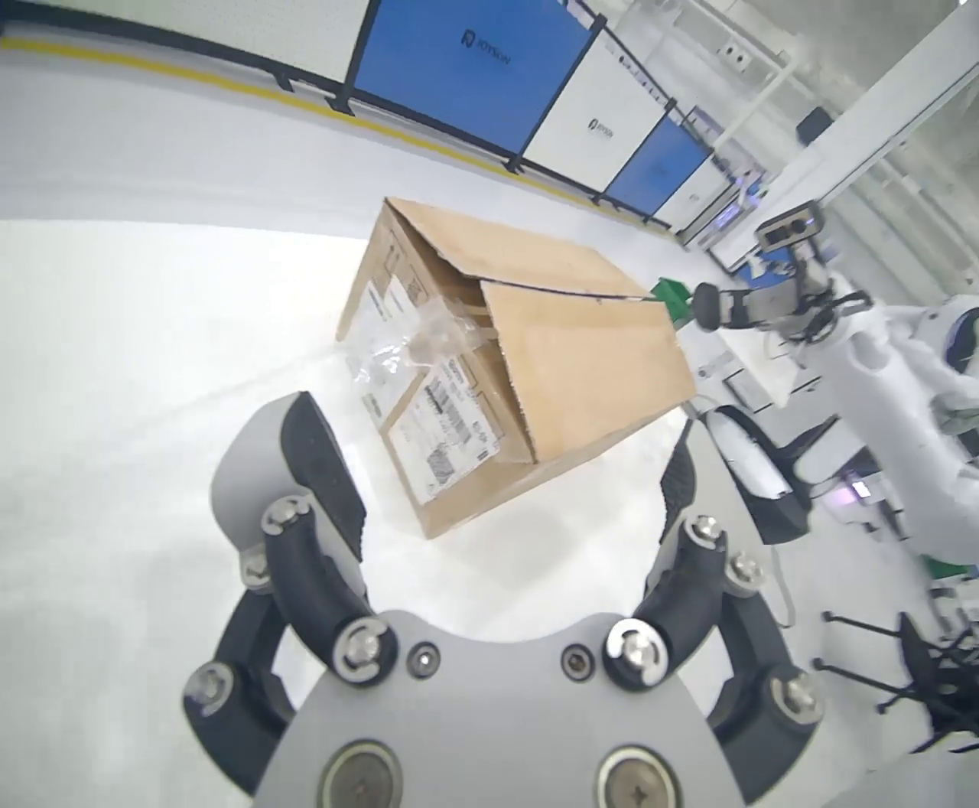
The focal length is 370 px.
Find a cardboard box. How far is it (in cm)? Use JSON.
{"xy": [566, 371], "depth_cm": 26.6}
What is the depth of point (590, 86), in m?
2.593
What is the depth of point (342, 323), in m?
0.374
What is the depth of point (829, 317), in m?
0.367
